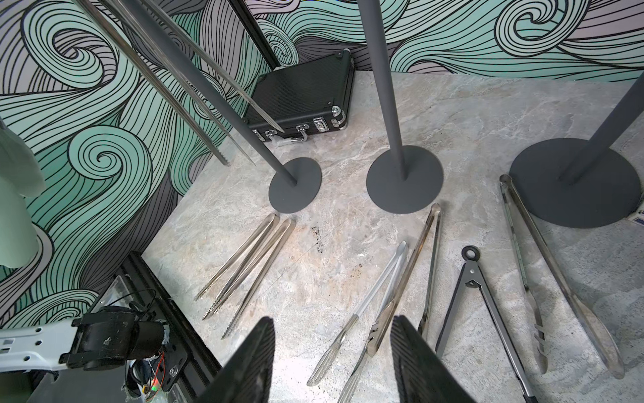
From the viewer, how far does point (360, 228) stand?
42.5cm

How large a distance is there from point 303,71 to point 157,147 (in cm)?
46.5

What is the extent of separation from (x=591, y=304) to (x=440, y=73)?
0.475 metres

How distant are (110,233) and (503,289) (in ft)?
2.931

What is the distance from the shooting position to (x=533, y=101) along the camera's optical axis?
1.380 ft

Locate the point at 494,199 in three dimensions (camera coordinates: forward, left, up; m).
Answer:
(0.363, -0.268, -0.001)

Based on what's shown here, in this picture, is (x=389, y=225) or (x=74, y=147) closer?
(x=389, y=225)

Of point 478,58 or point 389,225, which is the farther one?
point 478,58

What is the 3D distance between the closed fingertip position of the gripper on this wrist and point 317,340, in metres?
0.317

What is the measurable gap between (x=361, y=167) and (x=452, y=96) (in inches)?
9.51

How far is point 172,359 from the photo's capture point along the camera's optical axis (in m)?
0.440

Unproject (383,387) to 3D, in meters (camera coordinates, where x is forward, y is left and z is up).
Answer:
(0.311, -0.077, -0.242)

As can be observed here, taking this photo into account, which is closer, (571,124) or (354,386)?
(354,386)

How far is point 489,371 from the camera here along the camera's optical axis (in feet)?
0.921

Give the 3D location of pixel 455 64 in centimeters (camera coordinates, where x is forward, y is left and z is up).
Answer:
(50.4, -28.5, 27.9)

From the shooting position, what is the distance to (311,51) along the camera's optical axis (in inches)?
27.82

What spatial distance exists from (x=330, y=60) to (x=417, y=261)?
1.699ft

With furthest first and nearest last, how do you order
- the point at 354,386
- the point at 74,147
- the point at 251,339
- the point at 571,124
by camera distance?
the point at 74,147 > the point at 571,124 > the point at 354,386 > the point at 251,339

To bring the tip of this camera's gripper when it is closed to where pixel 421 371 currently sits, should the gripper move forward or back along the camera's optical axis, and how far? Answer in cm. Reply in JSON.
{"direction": "back", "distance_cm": 3.0}

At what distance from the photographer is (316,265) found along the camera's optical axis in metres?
0.423

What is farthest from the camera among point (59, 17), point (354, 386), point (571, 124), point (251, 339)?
point (59, 17)

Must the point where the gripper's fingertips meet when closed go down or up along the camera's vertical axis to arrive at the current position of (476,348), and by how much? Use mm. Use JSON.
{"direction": "down", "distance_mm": 130}

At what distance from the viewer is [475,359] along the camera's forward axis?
29.0 cm

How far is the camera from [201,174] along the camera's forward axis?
0.695 m

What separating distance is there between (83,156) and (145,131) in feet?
0.460

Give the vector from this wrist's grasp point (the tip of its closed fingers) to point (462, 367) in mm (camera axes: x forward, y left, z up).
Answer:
(196, -173, -151)

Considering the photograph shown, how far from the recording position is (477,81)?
0.483 metres
